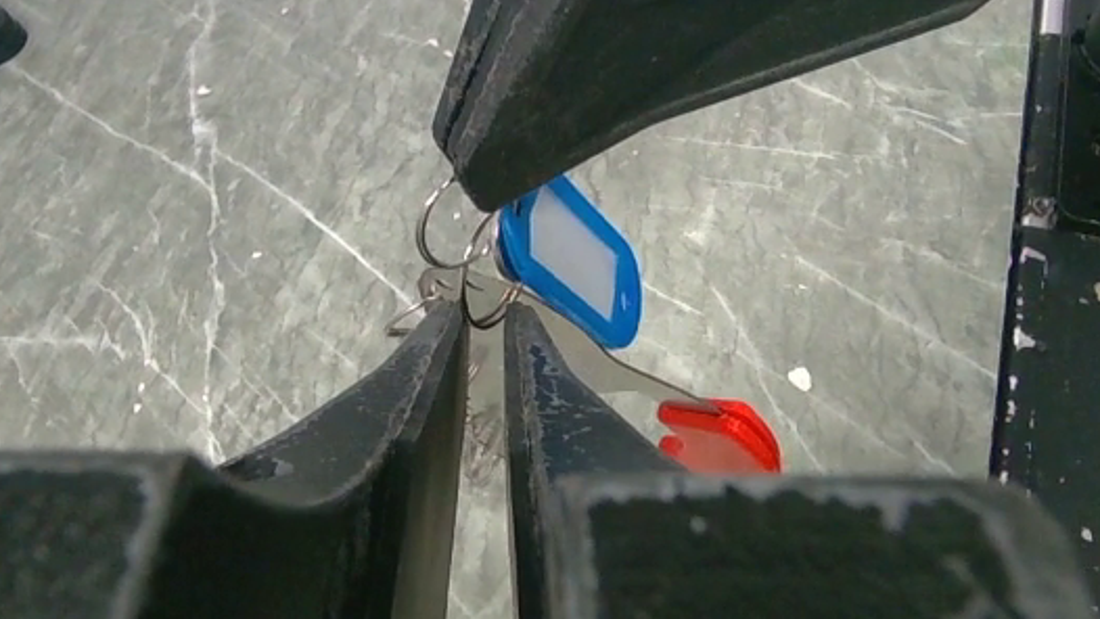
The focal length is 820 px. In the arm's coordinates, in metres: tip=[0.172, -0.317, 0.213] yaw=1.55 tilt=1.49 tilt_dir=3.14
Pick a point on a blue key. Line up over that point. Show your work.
Blue key: at (574, 268)
Spot straight below the gripper: (525, 330)
Error right in the image ≈ 0.010 m
Error up in the image ≈ 0.006 m
Image right, in the arm's axes = (cos(yaw), sin(yaw)) = (cos(1.55), sin(1.55)) = (0.021, 1.000)
Image up, in the arm's axes = (-sin(yaw), cos(yaw)) = (-1.000, 0.021)
Move = error right · image right + error up · image up = 0.010 · (0.021, 1.000) + 0.006 · (-1.000, 0.021) = (-0.006, 0.010) m
Goal = tip + move = (0.172, -0.317) + (-0.006, 0.010) = (0.166, -0.307) m
Length of the move = √((-0.006)² + 0.010²) = 0.012 m
Lined up already (within 0.02 m)? 0.012 < 0.02, so yes
